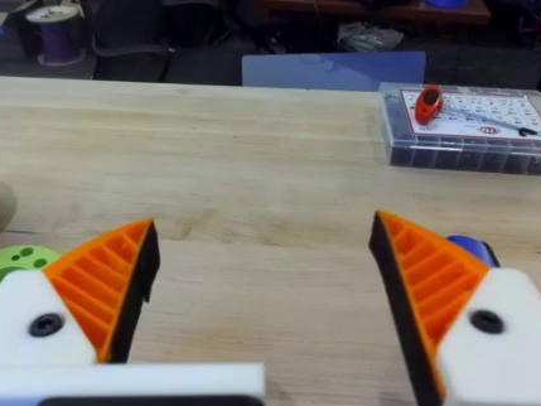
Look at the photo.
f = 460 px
pixel (76, 18) camera distance	111.6 inches
pixel (507, 80) distance from lens	106.6 inches
which nearer pixel (160, 232) vs pixel (61, 4)	pixel (160, 232)
